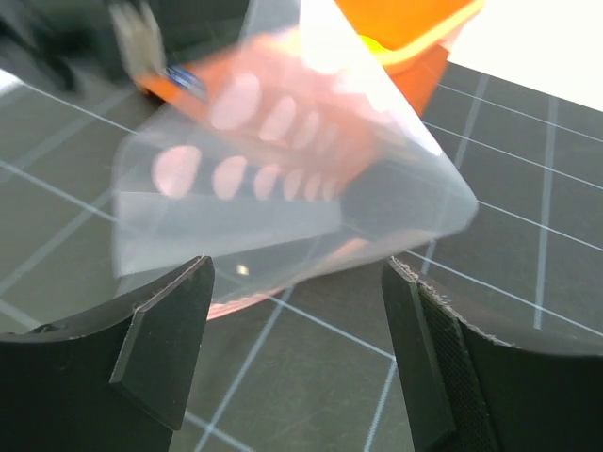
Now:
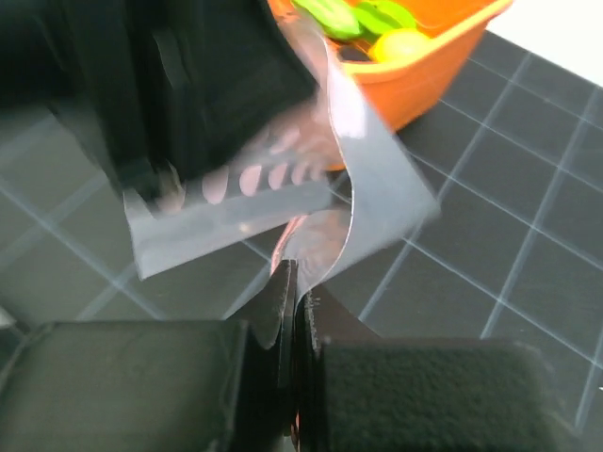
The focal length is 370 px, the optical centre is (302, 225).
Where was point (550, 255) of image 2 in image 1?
[570, 252]
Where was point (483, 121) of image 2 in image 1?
[463, 134]
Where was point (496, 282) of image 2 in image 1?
[527, 289]
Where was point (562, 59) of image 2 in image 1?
[515, 77]
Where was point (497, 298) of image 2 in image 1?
[534, 304]
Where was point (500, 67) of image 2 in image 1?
[463, 87]
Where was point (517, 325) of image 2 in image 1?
[565, 330]
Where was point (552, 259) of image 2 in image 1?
[573, 256]
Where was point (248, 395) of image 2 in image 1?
on the gripper
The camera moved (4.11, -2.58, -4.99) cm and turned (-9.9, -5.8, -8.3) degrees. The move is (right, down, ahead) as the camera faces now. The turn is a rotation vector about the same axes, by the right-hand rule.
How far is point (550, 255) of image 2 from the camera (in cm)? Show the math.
In image 1: (570, 252)
Lens distortion: small
Corrected for the turn = (570, 252) rotated by (9.9, 5.8, 8.3) degrees = (627, 232)
Parallax in x = 627 - 550 = 77 px
Pixels from centre = 627 - 302 = 325 px
Depth = (focal length * move right - pixels from centre * move ahead) / parallax = (370 * 4.11 - 325 * (-4.99)) / 77 = (1520.7 - (-1621.75)) / 77 = 3142.45 / 77 = 40.8 cm
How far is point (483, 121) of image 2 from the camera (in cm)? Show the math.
In image 1: (463, 134)
Lens distortion: small
Corrected for the turn = (463, 134) rotated by (9.9, 5.8, 8.3) degrees = (539, 86)
Parallax in x = 539 - 483 = 56 px
Pixels from centre = 539 - 302 = 237 px
Depth = (focal length * move right - pixels from centre * move ahead) / parallax = (370 * 4.11 - 237 * (-4.99)) / 56 = (1520.7 - (-1182.63)) / 56 = 2703.33 / 56 = 48.3 cm
